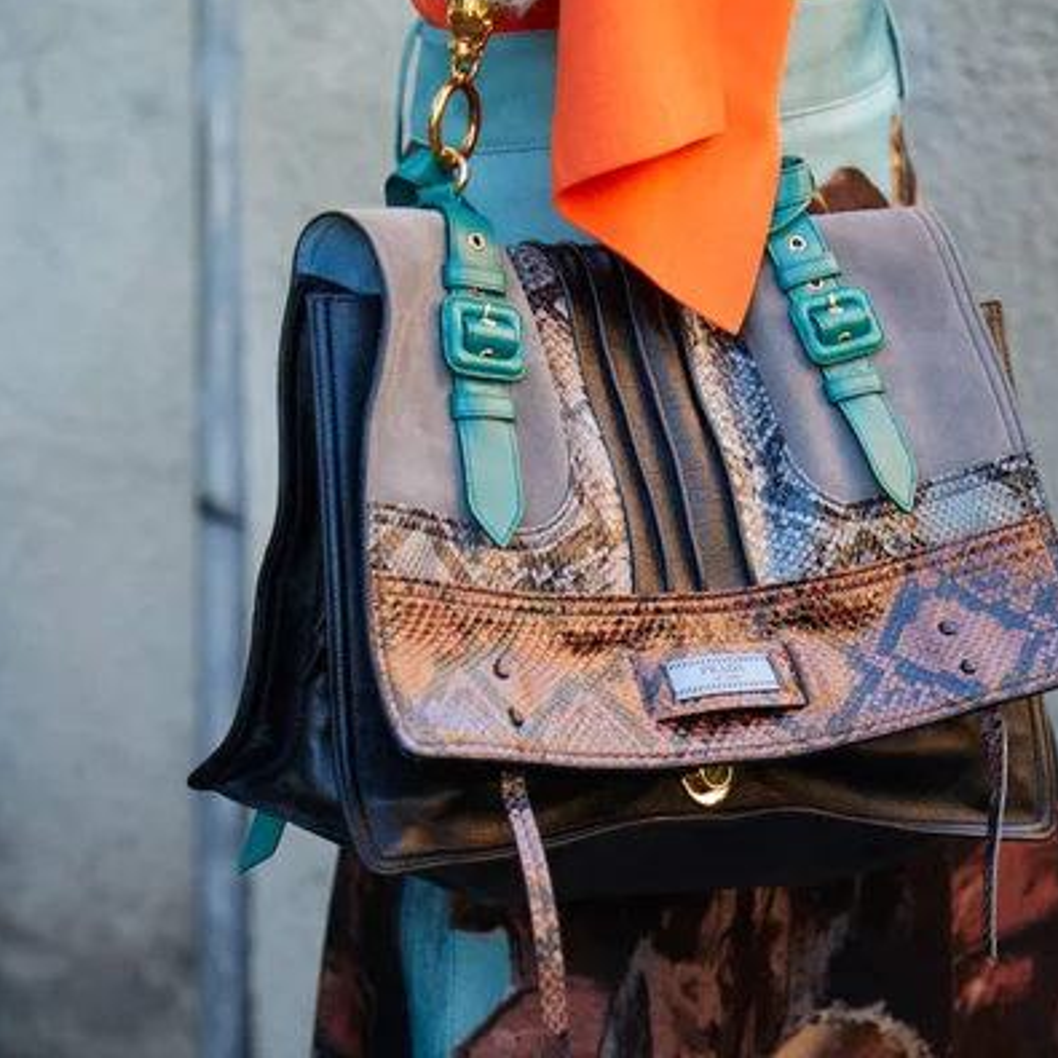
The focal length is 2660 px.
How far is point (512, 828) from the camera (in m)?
0.99
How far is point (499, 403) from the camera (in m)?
1.05
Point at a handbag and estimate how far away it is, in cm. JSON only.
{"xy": [641, 566], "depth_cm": 105.8}
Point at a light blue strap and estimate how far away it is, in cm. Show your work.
Pixel: (475, 344)
Edges: (427, 148), (507, 545)
Size in the image = sqrt((507 - 427)**2 + (545 - 148)**2) = 405 px
Physical size ~ 16.0 cm
Distance = focal length * physical size / size in the image = 2660 * 16.0 / 405 = 105.1 cm
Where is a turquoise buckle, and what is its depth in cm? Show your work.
Pixel: (837, 325)
Edges: (791, 312), (882, 338)
Size in the image = sqrt((882 - 791)**2 + (338 - 312)**2) = 95 px
Physical size ~ 4.0 cm
Distance = focal length * physical size / size in the image = 2660 * 4.0 / 95 = 112.0 cm
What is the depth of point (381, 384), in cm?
102.5
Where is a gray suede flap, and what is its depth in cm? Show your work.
Pixel: (812, 429)
Edges: (298, 269), (1000, 370)
Size in the image = sqrt((1000 - 298)**2 + (370 - 269)**2) = 709 px
Physical size ~ 29.4 cm
Distance = focal length * physical size / size in the image = 2660 * 29.4 / 709 = 110.3 cm
